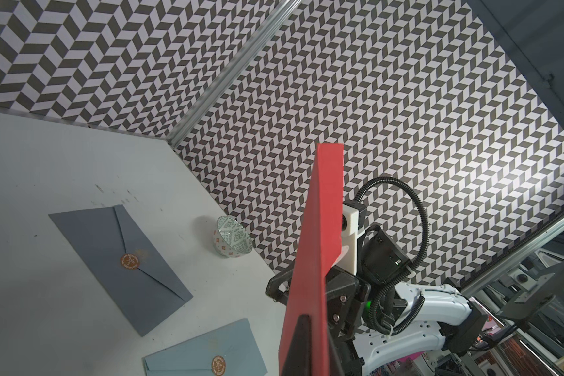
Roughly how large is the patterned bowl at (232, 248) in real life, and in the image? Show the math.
True size ≈ 10.4 cm
Opposite edges: (216, 225), (245, 254)
Apparent size = √((245 - 216)² + (254 - 225)²) = 41 px
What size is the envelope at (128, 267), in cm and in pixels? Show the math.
True size ≈ 22.5 cm
Opposite edges: (84, 210), (167, 317)
Apparent size = √((167 - 84)² + (317 - 210)²) = 135 px
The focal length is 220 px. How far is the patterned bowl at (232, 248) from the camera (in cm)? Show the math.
Distance from the camera = focal length · true size / apparent size = 220 · 10.4 / 41 = 55.8 cm
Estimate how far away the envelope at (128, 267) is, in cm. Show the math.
Distance from the camera = focal length · true size / apparent size = 220 · 22.5 / 135 = 36.7 cm
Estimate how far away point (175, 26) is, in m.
0.490
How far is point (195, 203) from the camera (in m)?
0.647
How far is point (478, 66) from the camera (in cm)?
64.6
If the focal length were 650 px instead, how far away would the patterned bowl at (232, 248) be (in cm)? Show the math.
Distance from the camera = focal length · true size / apparent size = 650 · 10.4 / 41 = 164.9 cm
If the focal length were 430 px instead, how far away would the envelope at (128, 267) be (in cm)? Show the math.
Distance from the camera = focal length · true size / apparent size = 430 · 22.5 / 135 = 71.7 cm
